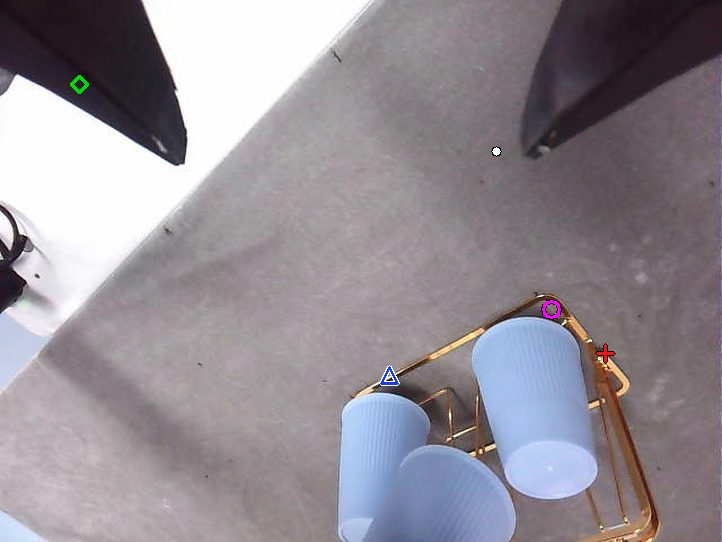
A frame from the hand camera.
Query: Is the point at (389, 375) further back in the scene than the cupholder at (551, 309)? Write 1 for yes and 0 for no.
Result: 1
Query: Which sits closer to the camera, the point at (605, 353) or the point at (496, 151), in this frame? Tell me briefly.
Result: The point at (496, 151) is the nearer one.
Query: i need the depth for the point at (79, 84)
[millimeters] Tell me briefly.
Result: It's about 84 millimetres away.
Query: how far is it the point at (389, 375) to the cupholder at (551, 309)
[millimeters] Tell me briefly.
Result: I'd say 167 millimetres.
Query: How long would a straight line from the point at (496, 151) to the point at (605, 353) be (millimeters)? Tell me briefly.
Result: Close to 209 millimetres.
